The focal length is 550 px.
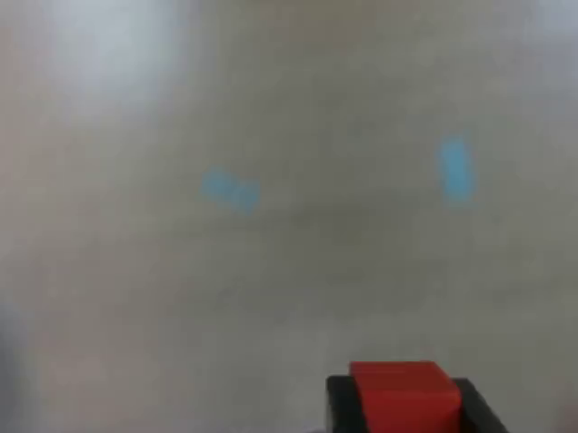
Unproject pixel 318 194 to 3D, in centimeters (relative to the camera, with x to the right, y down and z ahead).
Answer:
(1.2, -0.9, 22.8)

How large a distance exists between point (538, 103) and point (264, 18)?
0.112m

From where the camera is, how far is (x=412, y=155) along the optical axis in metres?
0.224

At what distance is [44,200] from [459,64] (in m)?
0.175

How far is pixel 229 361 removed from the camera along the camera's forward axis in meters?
0.246

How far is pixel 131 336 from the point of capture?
0.244 metres

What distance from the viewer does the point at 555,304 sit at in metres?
0.238

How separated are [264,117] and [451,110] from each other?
0.074 m

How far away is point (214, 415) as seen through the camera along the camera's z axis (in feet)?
0.828

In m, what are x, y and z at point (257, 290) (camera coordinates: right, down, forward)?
(-0.013, 0.032, 0.238)

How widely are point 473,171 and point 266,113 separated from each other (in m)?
0.087

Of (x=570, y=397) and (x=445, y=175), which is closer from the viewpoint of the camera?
(x=445, y=175)

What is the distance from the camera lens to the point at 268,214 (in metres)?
0.230

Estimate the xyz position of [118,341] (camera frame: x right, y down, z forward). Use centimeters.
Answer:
(-7.4, 5.5, 24.4)

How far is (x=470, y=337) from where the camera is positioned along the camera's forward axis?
0.242 meters

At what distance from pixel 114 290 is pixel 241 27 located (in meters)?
0.121

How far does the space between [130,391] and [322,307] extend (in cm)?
9.4

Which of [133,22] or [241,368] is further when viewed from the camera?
[241,368]

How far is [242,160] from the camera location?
8.88 inches

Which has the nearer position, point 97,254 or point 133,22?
point 133,22

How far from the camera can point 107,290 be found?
0.783ft
